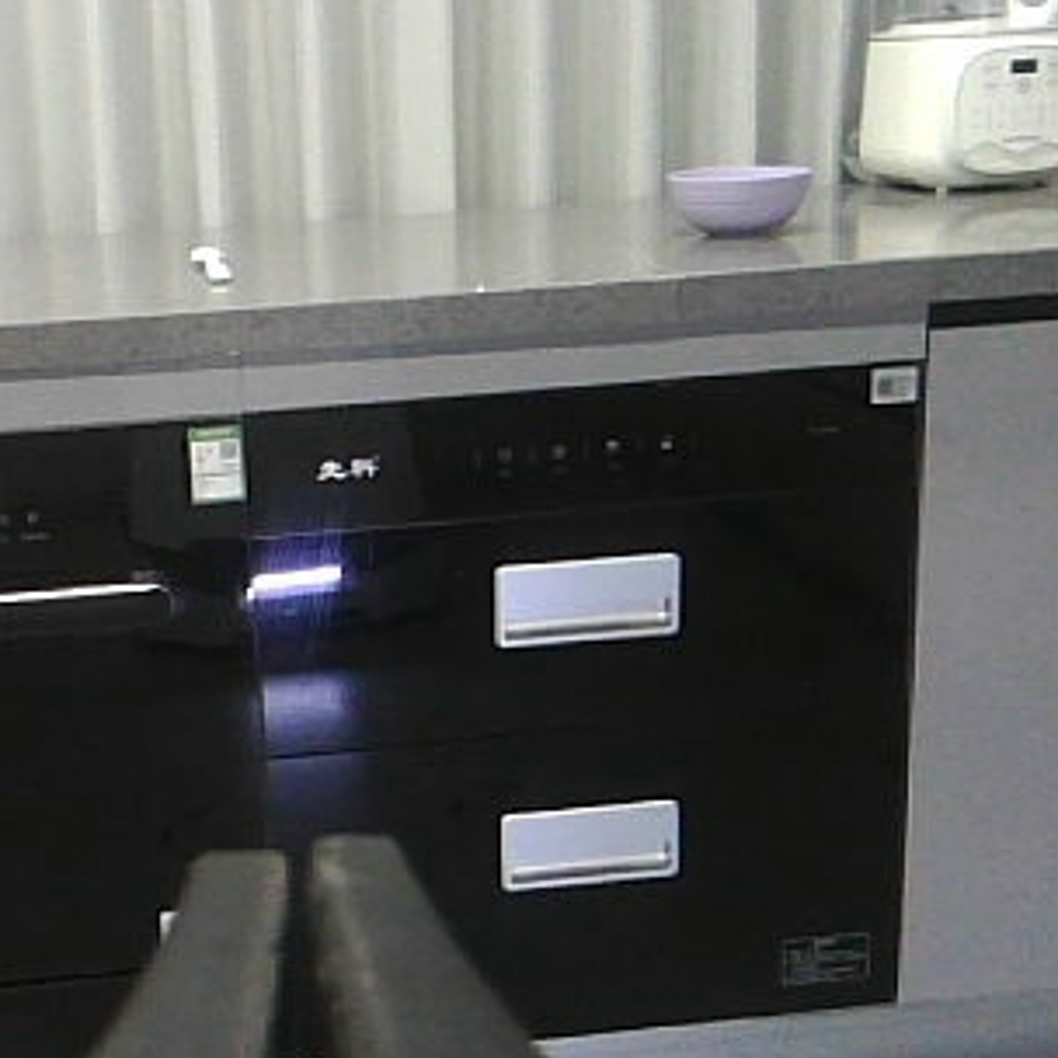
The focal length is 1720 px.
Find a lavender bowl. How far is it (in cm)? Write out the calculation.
Location: (736, 196)
Endpoints: (673, 205), (802, 199)
Apparent size = √((802 - 673)² + (205 - 199)²) = 129 px
True size ≈ 11.4 cm
Distance = focal length · true size / apparent size = 1720 · 11.4 / 129 = 152.0 cm
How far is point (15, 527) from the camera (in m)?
1.417
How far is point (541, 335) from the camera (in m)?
1.417
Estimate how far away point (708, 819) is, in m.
1.563
